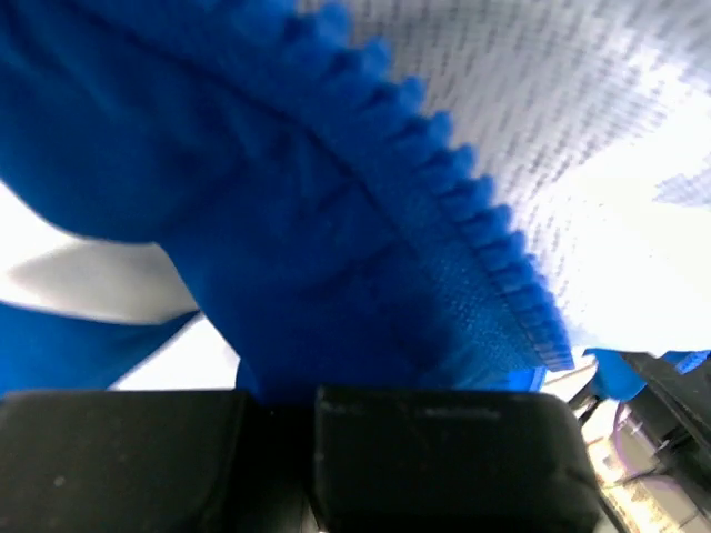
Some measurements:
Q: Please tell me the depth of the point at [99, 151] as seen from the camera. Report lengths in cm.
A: 7.7 cm
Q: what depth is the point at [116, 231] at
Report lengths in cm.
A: 8.4 cm
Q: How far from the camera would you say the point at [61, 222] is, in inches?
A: 3.2 in
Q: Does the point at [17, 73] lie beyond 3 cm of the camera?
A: yes
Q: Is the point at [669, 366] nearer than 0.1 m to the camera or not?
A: no
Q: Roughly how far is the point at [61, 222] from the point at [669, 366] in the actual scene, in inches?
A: 9.6 in
